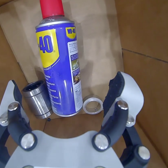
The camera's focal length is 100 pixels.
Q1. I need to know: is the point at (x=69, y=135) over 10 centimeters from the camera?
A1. Yep

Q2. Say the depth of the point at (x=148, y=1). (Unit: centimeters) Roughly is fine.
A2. 10 centimeters

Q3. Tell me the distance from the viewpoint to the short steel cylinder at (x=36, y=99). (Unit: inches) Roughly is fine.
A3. 7 inches

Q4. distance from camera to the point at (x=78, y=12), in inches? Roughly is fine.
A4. 6 inches

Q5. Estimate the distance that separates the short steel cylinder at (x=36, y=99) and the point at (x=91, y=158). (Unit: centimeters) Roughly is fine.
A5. 16 centimeters

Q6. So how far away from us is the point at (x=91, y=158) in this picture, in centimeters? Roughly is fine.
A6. 6 centimeters

